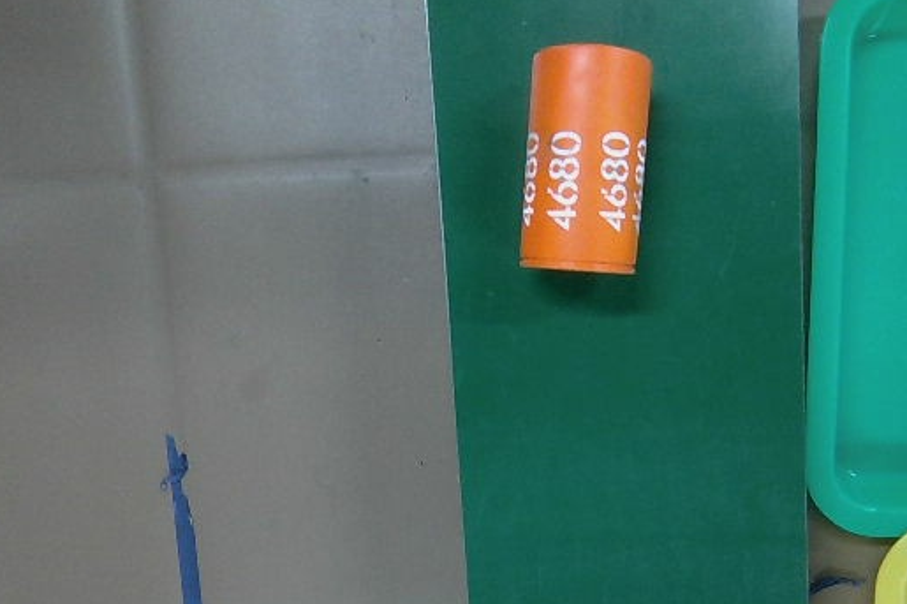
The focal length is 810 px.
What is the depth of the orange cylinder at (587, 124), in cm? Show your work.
True size ≈ 8.2 cm
Endpoints: (577, 270), (594, 44)
Size in pixels = √((594 − 577)² + (270 − 44)²) = 227 px
Distance from the camera = focal length × true size ÷ size in pixels = 810 × 8.2 ÷ 227 = 29.3 cm
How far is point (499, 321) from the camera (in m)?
0.343
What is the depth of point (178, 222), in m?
0.414
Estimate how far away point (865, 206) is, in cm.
39.9
